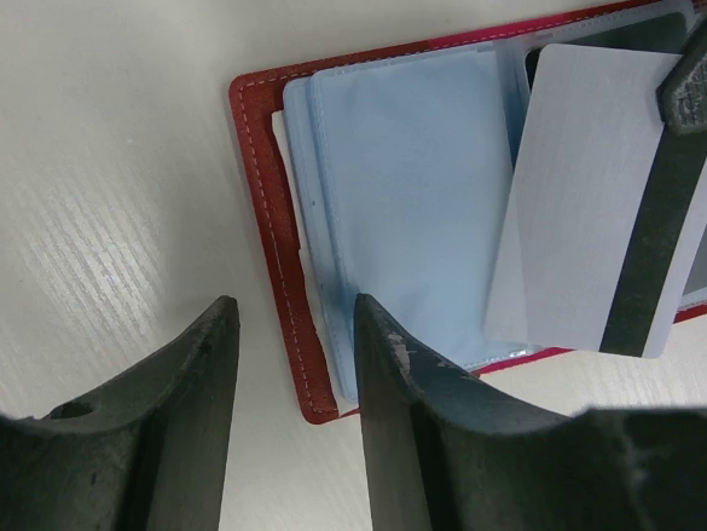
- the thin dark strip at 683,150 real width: 12 mm
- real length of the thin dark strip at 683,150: 65 mm
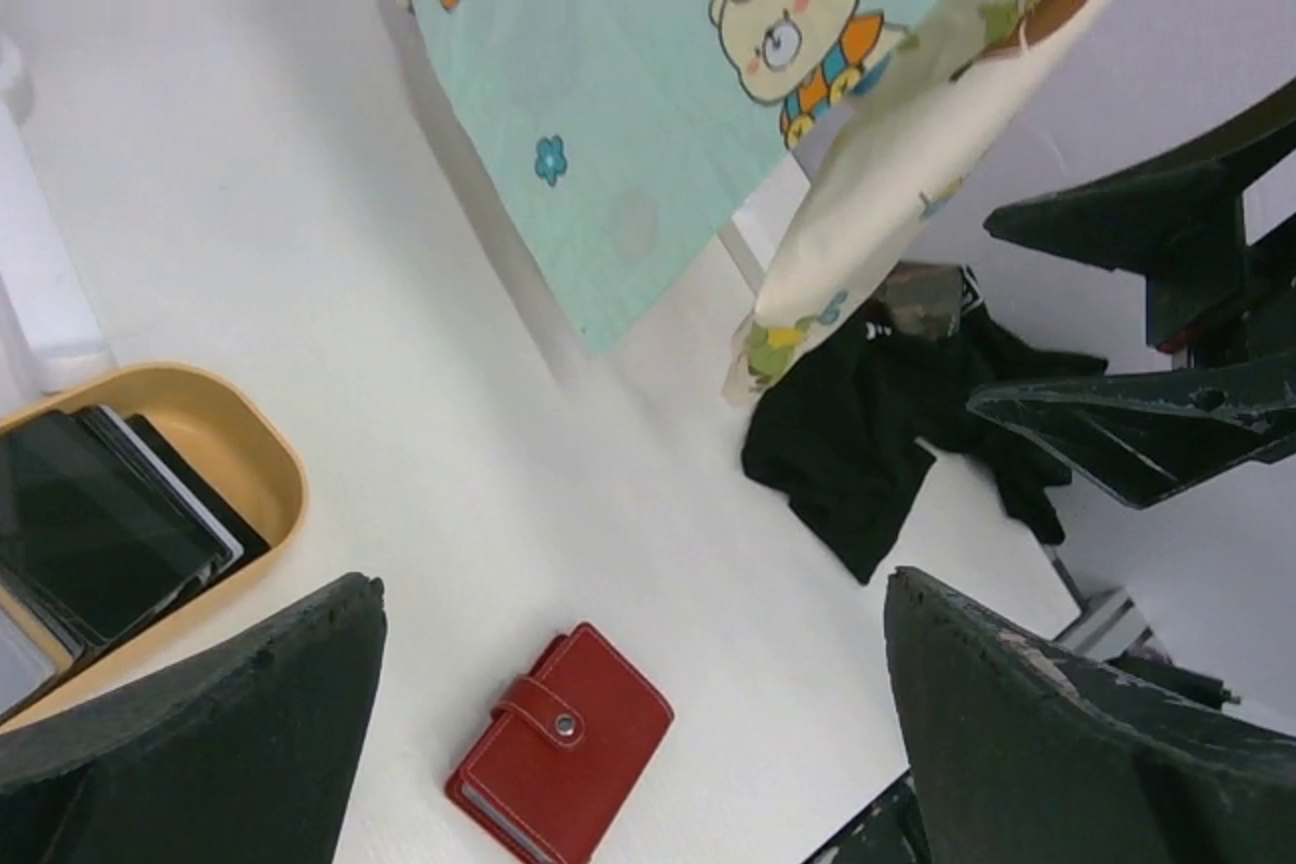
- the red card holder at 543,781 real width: 76 mm
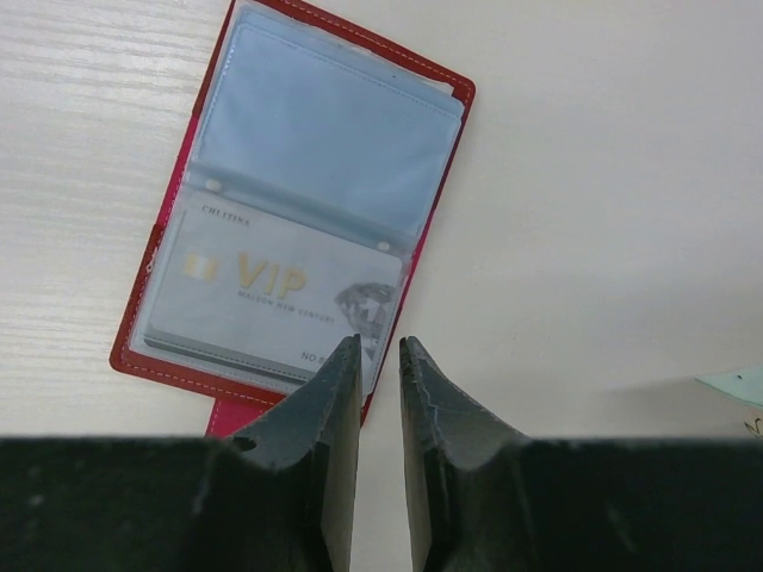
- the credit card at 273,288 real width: 60 mm
